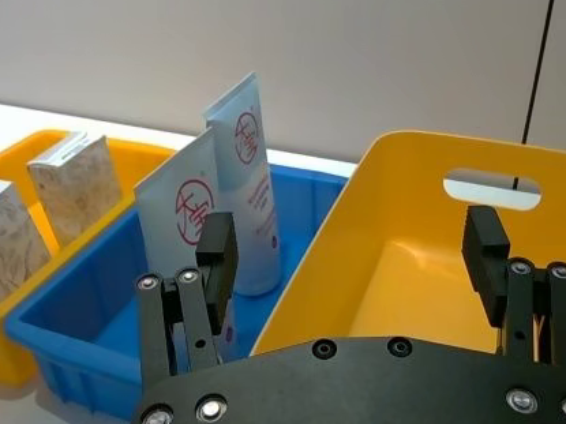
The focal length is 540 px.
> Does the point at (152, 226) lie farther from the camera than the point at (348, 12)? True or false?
False
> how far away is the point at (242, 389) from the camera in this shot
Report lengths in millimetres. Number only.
119
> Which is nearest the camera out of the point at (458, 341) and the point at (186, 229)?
point at (186, 229)
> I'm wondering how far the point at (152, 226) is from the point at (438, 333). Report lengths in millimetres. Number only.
237
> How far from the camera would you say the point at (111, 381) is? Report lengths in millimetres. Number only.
321
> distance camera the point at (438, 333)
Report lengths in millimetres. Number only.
406
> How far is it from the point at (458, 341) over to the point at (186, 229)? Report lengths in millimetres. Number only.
224
